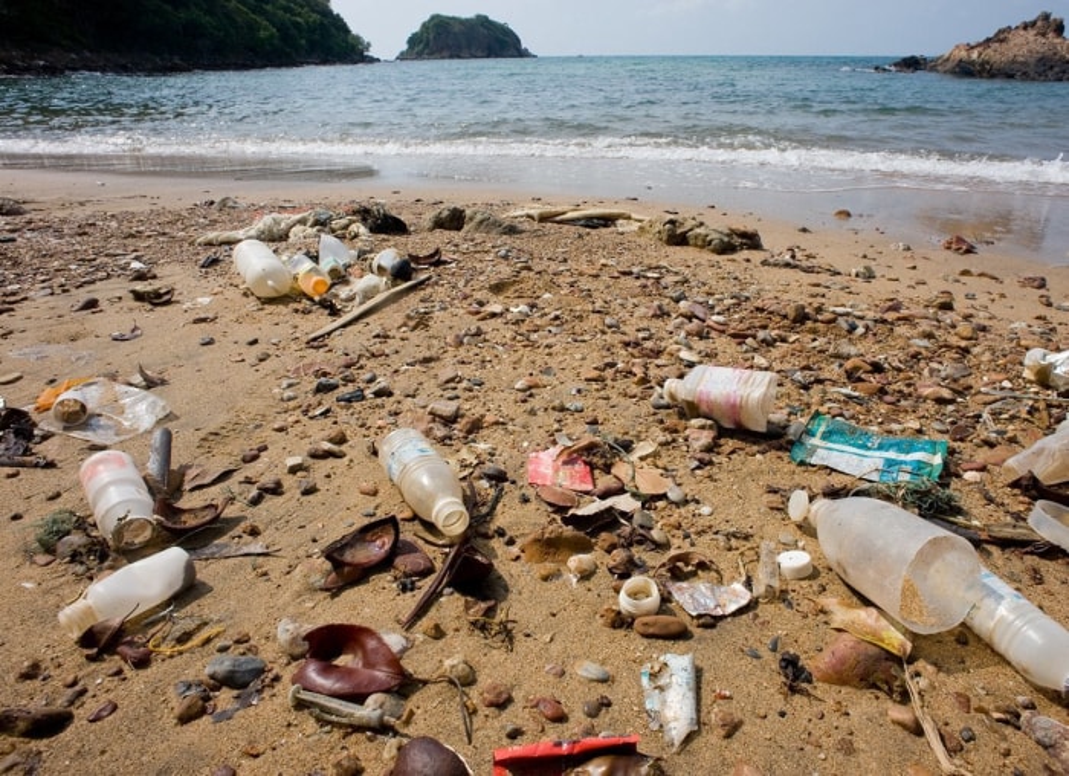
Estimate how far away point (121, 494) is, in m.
0.960
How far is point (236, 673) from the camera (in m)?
0.753
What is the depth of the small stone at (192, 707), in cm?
72.0
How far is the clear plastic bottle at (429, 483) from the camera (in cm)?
96.1
